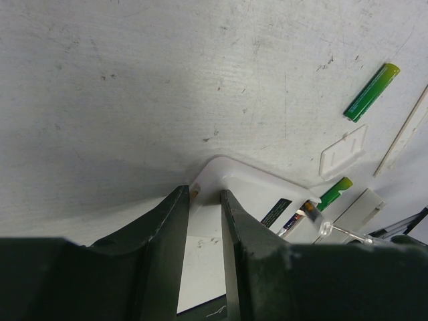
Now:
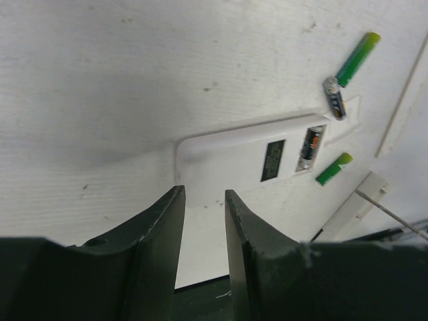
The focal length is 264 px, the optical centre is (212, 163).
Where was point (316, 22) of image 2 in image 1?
[334, 57]
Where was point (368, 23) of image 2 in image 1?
[388, 52]
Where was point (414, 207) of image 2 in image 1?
[401, 211]
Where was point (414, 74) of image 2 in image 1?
[423, 98]
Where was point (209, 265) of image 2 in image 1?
[201, 293]
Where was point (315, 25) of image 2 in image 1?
[332, 60]
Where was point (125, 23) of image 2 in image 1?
[106, 80]
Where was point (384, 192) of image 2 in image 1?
[378, 210]
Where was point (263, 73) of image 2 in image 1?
[270, 116]
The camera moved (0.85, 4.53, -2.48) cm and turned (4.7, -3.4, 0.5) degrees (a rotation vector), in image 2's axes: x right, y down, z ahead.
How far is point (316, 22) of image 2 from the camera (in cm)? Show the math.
Match in image 1: (334, 57)
Lens distortion: small
With the camera's turn undone = (334, 57) rotated by (-4.7, 3.4, -0.5) degrees = (349, 78)
Disparity in y = 78 - 22 = 56 px
Pixels from centre = 78 - 163 = -85 px
Depth = (focal length × move down - pixels from centre × move ahead) / disparity = (264 × 4.53 - (-85) × (-2.48)) / 56 = (1195.92 - 210.8) / 56 = 985.12 / 56 = 17.6 cm
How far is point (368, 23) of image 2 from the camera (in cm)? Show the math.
Match in image 1: (388, 52)
Lens distortion: small
With the camera's turn undone = (388, 52) rotated by (-4.7, 3.4, -0.5) degrees = (405, 71)
Disparity in y = 71 - 23 = 48 px
Pixels from centre = 71 - 163 = -92 px
Depth = (focal length × move down - pixels from centre × move ahead) / disparity = (264 × 4.53 - (-92) × (-2.48)) / 48 = (1195.92 - 228.16) / 48 = 967.76 / 48 = 20.2 cm
